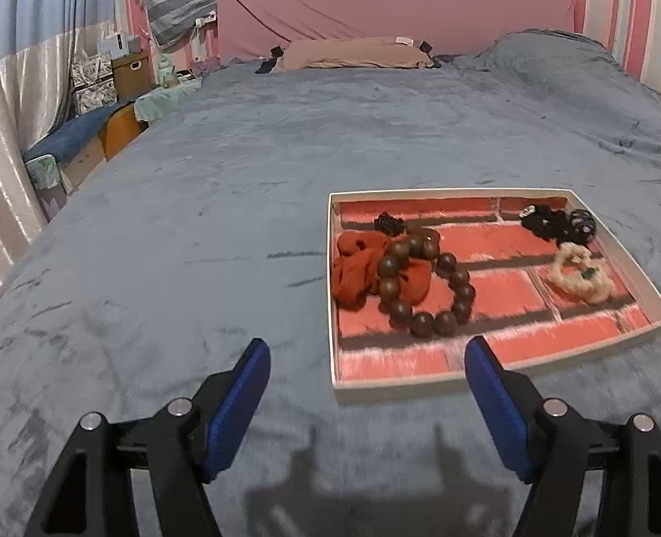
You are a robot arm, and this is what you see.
In this image, which is closer: pixel (493, 261) or pixel (271, 500)?

That would be pixel (271, 500).

Tell me the distance from the viewpoint to pixel (353, 104).

29.1 in or so.

What depth does the camera see pixel (415, 480) at?

Around 7.0 in.

how far away is pixel (523, 9) from the camera in this shot

Close to 45.0 in.

Say which is more distant from the camera: pixel (290, 534) or pixel (290, 468).

Pixel (290, 468), I'd say.

Distance of pixel (353, 104) relative to pixel (415, 480)?

My estimate is 30.6 in.

